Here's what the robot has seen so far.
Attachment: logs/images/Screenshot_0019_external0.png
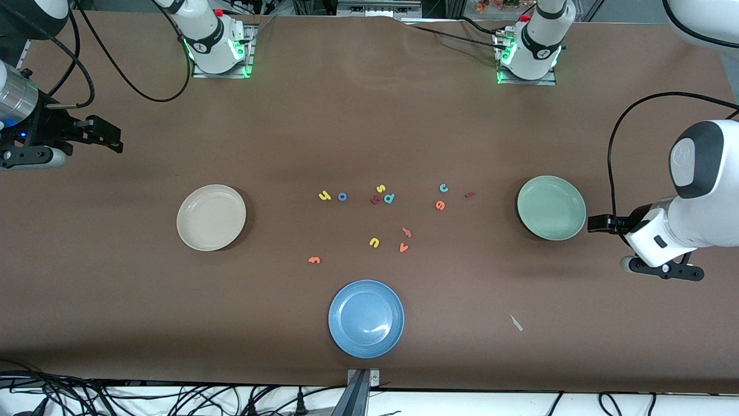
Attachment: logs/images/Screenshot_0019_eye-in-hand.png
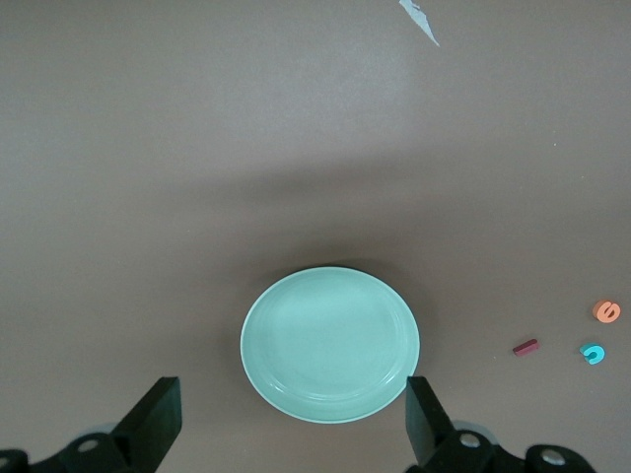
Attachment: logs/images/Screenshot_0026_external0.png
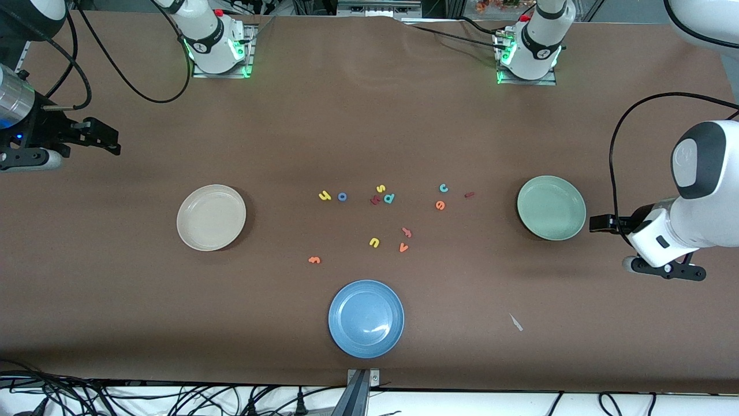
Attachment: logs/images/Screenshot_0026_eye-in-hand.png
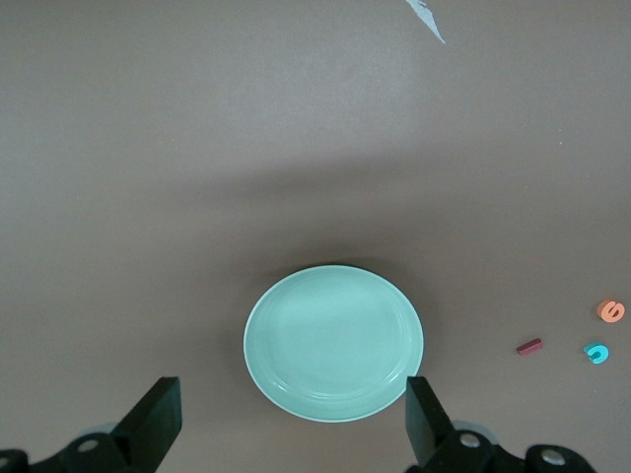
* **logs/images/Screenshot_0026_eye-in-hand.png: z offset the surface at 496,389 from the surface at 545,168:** 7.5 cm.
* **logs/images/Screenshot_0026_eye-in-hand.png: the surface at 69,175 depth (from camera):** 39.2 cm.
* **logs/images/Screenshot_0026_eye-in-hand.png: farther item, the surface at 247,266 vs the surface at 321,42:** The surface at 247,266.
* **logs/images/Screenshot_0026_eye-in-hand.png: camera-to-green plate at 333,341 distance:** 44.0 cm.
